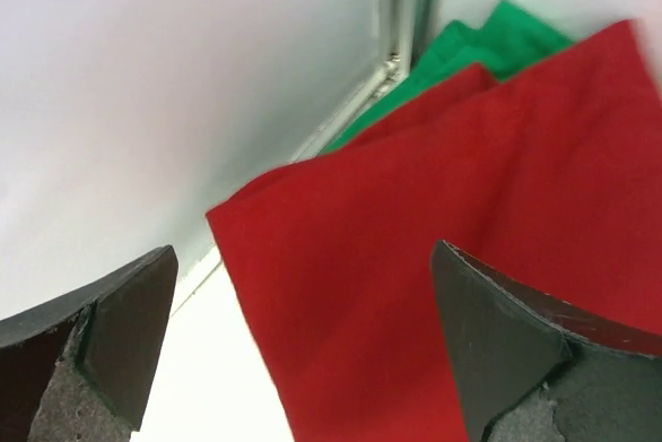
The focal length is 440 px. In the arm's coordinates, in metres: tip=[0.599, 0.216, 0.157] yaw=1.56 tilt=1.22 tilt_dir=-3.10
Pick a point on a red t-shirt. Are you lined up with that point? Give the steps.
Red t-shirt: pixel (391, 223)
Where the gripper would land if it went straight down: (325, 292)
Error right in the image: about 0.036 m
Error up in the image: about 0.035 m
Image right, in the arm's axes = (cos(yaw), sin(yaw)) = (cos(1.56), sin(1.56)) = (0.011, 1.000)
Image up, in the arm's axes = (-sin(yaw), cos(yaw)) = (-1.000, 0.011)
Move = error right * image right + error up * image up = 0.036 * (0.011, 1.000) + 0.035 * (-1.000, 0.011) = (-0.035, 0.036) m
New position = tip + move = (0.599, 0.216) + (-0.035, 0.036) = (0.564, 0.252) m
Distance to move = sqrt((-0.035)^2 + 0.036^2) = 0.050 m
Lined up (within 0.02 m)? 0.050 >= 0.02, so no
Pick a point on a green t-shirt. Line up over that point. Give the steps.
Green t-shirt: pixel (482, 42)
Where the gripper would land if it went straight down: (325, 292)
Error right in the image: about 0.098 m
Error up in the image: about 0.146 m
Image right, in the arm's axes = (cos(yaw), sin(yaw)) = (cos(1.56), sin(1.56)) = (0.011, 1.000)
Image up, in the arm's axes = (-sin(yaw), cos(yaw)) = (-1.000, 0.011)
Move = error right * image right + error up * image up = 0.098 * (0.011, 1.000) + 0.146 * (-1.000, 0.011) = (-0.145, 0.100) m
New position = tip + move = (0.599, 0.216) + (-0.145, 0.100) = (0.454, 0.316) m
Distance to move = sqrt((-0.145)^2 + 0.100^2) = 0.176 m
Lined up before the move (within 0.02 m)? 0.176 >= 0.02, so no
